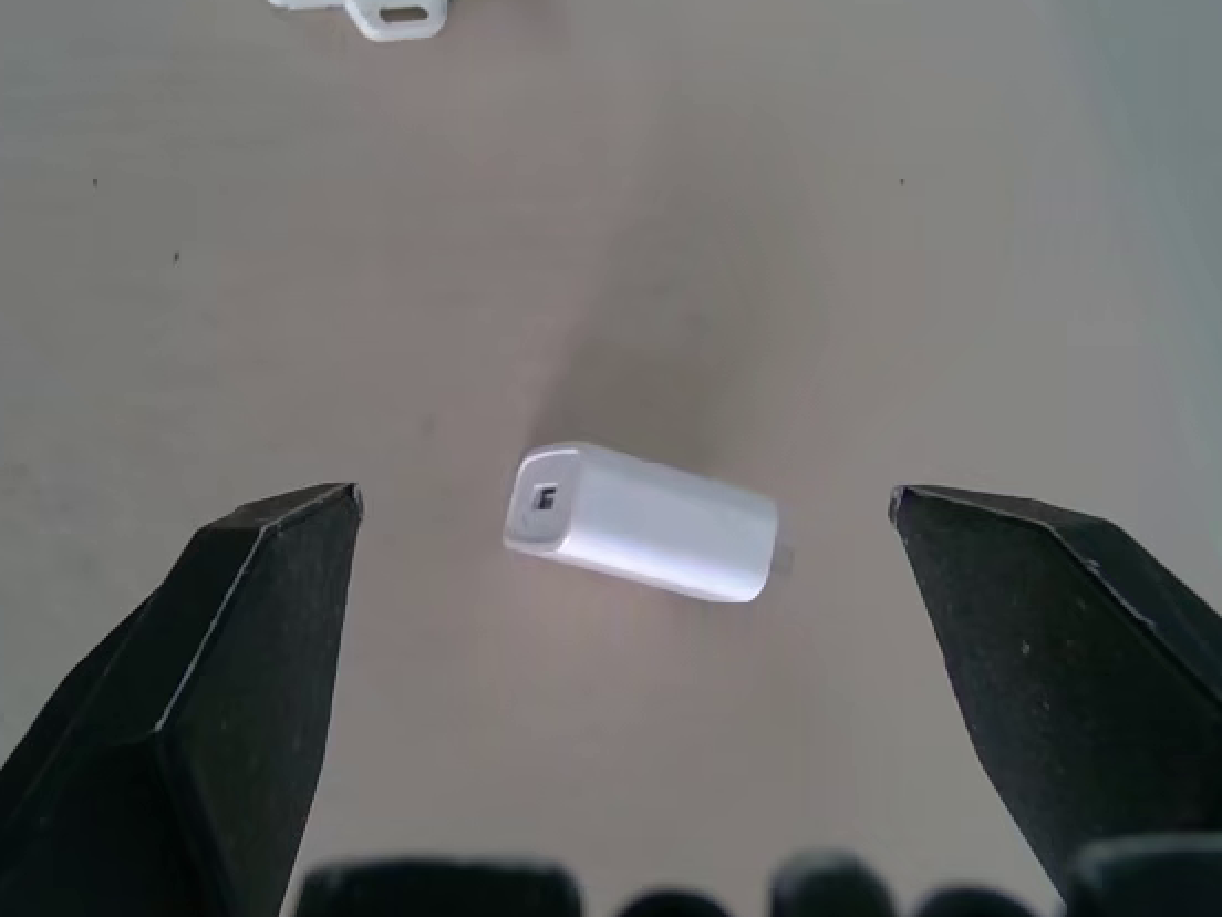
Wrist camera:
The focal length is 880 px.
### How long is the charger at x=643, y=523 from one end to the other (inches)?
2.4

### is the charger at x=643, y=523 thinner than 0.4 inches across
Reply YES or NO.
NO

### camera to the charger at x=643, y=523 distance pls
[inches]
7.2

